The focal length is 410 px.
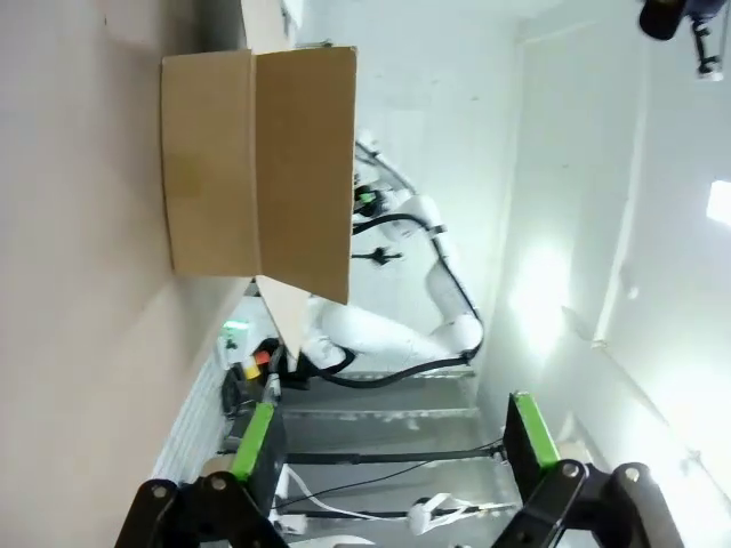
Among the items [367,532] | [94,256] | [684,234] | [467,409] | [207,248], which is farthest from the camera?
[467,409]

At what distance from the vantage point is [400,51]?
10.586 feet

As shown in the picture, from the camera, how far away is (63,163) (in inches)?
8.84

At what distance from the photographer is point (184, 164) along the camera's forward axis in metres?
0.394

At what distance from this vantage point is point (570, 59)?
2578 mm

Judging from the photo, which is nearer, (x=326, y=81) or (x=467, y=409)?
(x=326, y=81)

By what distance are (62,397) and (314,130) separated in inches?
12.32

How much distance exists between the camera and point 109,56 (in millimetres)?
254

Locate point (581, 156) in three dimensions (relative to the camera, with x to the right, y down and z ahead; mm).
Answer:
(1557, -887, 2615)

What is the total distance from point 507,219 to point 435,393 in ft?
6.869

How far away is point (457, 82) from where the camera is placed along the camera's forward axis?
132.91 inches

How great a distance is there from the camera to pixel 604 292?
2.410 metres

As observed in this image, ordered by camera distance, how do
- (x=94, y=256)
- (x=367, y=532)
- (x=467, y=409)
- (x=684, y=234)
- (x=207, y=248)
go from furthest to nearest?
(x=467, y=409)
(x=367, y=532)
(x=684, y=234)
(x=207, y=248)
(x=94, y=256)

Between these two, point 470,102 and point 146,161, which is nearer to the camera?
point 146,161

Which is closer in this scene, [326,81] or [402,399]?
[326,81]

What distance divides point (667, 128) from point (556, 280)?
1.535 metres

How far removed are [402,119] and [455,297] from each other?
109.97 inches

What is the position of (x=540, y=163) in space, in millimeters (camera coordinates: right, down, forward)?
(1485, -987, 3207)

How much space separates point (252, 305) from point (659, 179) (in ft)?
7.164

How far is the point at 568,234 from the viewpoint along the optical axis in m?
2.843

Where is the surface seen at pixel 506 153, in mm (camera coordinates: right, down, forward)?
(1333, -1198, 3644)

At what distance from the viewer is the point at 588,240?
2587 millimetres

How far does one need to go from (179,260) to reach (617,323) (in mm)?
2563
